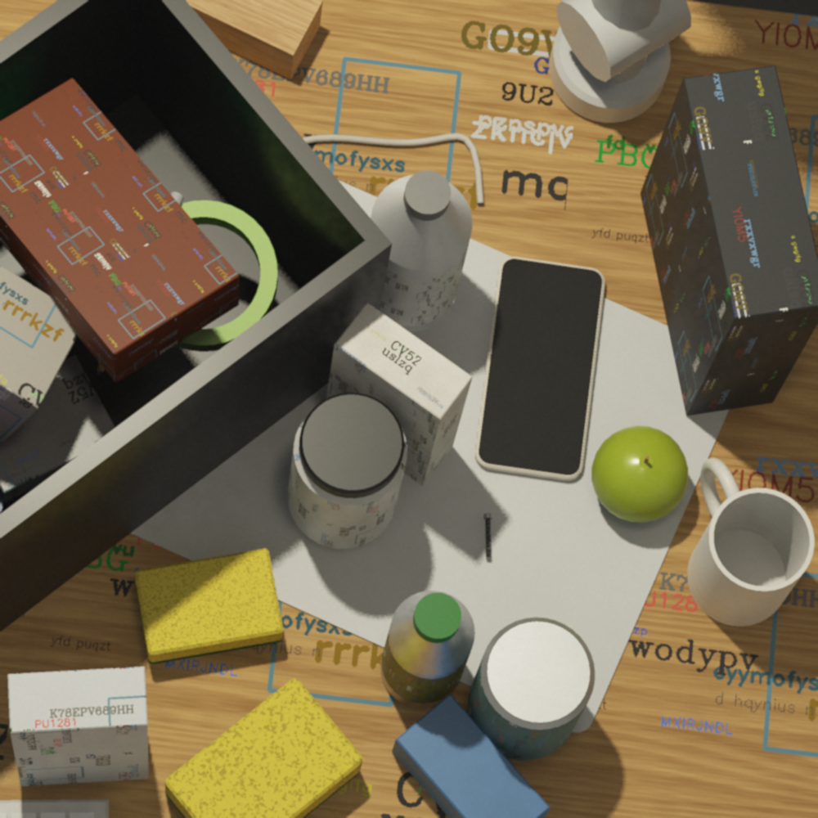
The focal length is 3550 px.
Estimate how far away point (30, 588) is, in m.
2.334
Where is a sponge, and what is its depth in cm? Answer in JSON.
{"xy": [268, 763], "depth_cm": 232.5}
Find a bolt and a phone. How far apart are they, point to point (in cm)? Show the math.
Bolt: at (487, 535), depth ≈ 241.5 cm
Phone: at (540, 369), depth ≈ 244.8 cm
Offset across the image ≈ 11.9 cm
Depth offset = 244.8 - 241.5 = 3.3 cm
Straight-line distance = √(offset across the image² + depth offset²) = √(11.9² + 3.3²) = 12.3 cm
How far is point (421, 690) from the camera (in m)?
2.331
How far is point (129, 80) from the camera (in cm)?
245.9
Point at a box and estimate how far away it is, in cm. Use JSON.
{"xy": [402, 385], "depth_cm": 227.7}
